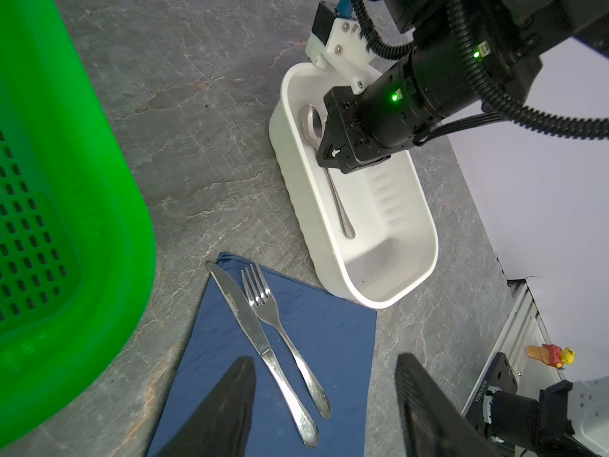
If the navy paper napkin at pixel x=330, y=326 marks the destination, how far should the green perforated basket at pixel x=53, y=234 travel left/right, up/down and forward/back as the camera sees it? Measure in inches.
7.7 right / 3.9 down / 4.2 forward
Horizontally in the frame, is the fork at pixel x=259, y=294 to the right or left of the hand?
left
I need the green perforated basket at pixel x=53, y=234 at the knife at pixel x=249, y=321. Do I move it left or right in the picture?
right
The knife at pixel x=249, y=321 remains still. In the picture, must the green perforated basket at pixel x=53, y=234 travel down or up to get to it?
down
